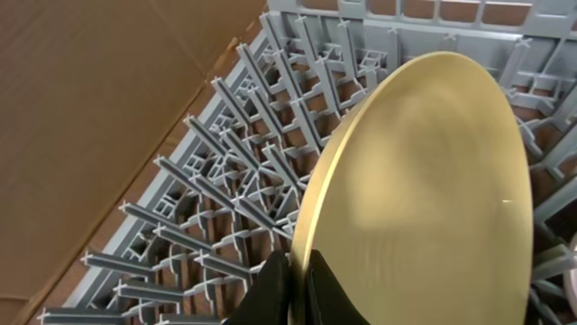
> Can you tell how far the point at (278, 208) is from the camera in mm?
316
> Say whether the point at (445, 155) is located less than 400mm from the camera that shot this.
yep
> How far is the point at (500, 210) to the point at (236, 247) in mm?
228
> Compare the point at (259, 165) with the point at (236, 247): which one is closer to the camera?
point at (236, 247)
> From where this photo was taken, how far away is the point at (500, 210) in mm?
178
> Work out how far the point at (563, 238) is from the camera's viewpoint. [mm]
238
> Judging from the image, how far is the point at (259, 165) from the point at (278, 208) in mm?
59
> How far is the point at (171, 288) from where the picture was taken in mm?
288
